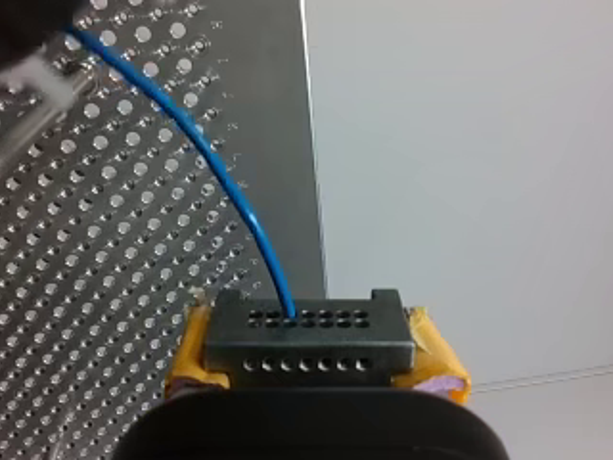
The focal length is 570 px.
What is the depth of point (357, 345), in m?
0.123
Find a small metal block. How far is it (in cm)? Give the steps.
Location: (343, 345)
Endpoints: (205, 340), (410, 337)
Apparent span = √((410 − 205)² + (340 − 337)²) = 205 px
True span ≈ 4.4 cm
Depth = focal length × true span ÷ apparent span = 570 × 4.4 ÷ 205 = 12.2 cm
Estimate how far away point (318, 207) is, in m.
0.390
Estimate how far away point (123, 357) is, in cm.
44.3
